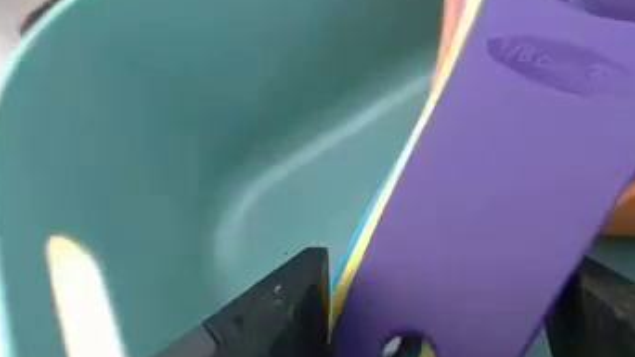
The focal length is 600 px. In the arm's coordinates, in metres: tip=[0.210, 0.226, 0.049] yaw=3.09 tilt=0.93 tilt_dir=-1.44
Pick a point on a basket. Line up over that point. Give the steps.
Basket: pixel (155, 118)
Where the gripper would land: (437, 284)
Gap right in the picture: about -0.090 m
Gap up in the picture: about 0.075 m
Picture right, in the arm's axes = (cos(yaw), sin(yaw)) = (cos(3.09), sin(3.09)) = (-0.999, 0.052)
Picture up, in the arm's axes = (-sin(yaw), cos(yaw)) = (-0.052, -0.999)
Move = gap right * picture right + gap up * picture up = -0.090 * (-0.999, 0.052) + 0.075 * (-0.052, -0.999) = (0.086, -0.080) m
New position = tip + move = (0.210, 0.226) + (0.086, -0.080) = (0.296, 0.146) m
Distance to move = sqrt(0.086^2 + (-0.080)^2) = 0.117 m
Already lined up (within 0.02 m)? 0.117 >= 0.02, so no
